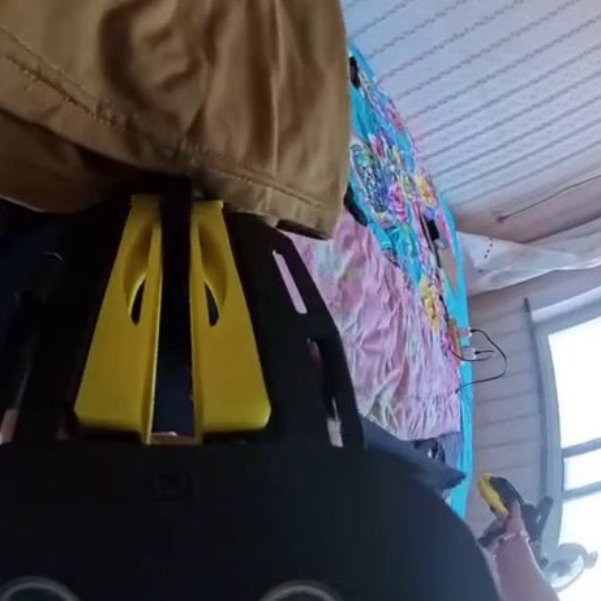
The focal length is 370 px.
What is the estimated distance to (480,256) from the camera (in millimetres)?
2681

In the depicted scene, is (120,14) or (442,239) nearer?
(120,14)

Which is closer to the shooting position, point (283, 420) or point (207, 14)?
point (283, 420)

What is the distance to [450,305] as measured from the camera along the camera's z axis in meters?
1.93

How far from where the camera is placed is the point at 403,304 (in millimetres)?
1213

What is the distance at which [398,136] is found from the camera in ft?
6.33

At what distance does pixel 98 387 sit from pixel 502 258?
9.924 feet

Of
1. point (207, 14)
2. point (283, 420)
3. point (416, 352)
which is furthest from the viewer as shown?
point (416, 352)

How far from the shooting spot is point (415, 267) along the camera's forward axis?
4.896ft

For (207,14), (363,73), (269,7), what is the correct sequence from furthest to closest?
(363,73), (269,7), (207,14)

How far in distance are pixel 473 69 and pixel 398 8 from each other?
0.60 m

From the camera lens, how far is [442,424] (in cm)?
141.0

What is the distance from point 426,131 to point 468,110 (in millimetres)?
314

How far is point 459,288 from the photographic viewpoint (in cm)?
225.6

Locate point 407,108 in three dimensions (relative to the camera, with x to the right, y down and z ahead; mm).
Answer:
(756, -1161, 2168)

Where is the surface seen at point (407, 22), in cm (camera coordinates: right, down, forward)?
(74.2, -151.0, 174.0)

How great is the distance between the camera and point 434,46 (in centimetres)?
182.9

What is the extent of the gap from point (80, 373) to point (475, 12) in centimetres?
247.9

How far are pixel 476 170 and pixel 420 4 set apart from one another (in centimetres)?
118.2

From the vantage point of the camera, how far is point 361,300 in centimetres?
93.4

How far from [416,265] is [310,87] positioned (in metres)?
1.39

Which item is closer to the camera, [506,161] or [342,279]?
[342,279]

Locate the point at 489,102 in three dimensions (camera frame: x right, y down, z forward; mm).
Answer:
(1294, -1127, 2040)
